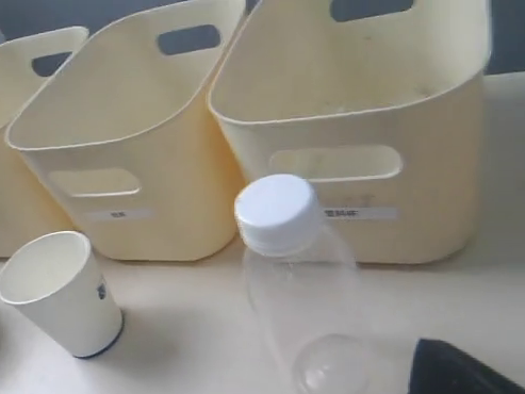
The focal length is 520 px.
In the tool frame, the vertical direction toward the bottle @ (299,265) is down.
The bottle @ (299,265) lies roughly 5.6 in from the fingertips.
